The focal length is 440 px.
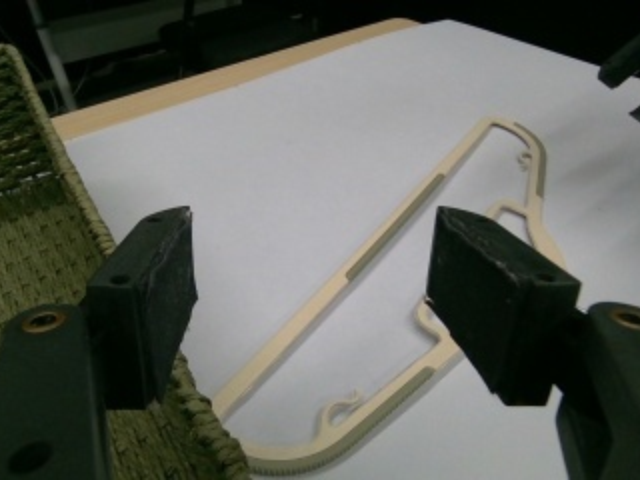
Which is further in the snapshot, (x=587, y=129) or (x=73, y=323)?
(x=587, y=129)

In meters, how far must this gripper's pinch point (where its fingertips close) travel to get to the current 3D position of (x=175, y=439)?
0.17

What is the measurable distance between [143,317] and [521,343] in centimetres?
6.6

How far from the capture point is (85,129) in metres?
0.47

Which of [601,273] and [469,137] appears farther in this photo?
[469,137]

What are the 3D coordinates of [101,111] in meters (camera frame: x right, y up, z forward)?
(-0.268, 0.158, 0.509)

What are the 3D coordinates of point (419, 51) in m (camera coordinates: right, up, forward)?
(0.135, 0.261, 0.609)

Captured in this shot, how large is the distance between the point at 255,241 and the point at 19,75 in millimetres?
201

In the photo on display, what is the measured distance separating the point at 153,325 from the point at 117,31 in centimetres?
189.9

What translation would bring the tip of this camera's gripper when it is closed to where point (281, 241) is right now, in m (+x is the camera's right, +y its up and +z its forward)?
(-0.027, -0.005, 0.225)

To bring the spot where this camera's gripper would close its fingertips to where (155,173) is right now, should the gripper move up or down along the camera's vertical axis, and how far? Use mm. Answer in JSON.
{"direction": "up", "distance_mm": 57}

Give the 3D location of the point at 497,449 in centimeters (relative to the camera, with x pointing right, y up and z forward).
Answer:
(9.1, -10.8, 23.1)

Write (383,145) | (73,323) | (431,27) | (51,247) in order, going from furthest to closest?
(431,27), (383,145), (51,247), (73,323)

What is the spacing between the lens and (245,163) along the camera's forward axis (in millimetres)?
405

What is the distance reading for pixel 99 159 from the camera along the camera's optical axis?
1.324 feet

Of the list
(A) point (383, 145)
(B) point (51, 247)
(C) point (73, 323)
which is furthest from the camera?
(A) point (383, 145)

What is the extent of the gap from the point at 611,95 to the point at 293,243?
17.35 inches

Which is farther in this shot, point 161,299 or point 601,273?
point 601,273

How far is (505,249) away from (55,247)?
32.3cm

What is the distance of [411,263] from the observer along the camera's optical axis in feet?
1.06

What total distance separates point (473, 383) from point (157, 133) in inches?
14.59

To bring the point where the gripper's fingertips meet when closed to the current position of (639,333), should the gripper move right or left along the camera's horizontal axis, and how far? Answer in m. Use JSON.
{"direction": "right", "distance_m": 0.052}

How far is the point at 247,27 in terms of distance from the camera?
4.203 feet

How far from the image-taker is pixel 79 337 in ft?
0.21

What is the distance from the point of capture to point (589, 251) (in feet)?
1.11

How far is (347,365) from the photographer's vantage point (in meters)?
0.26

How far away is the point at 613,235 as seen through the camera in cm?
35.3
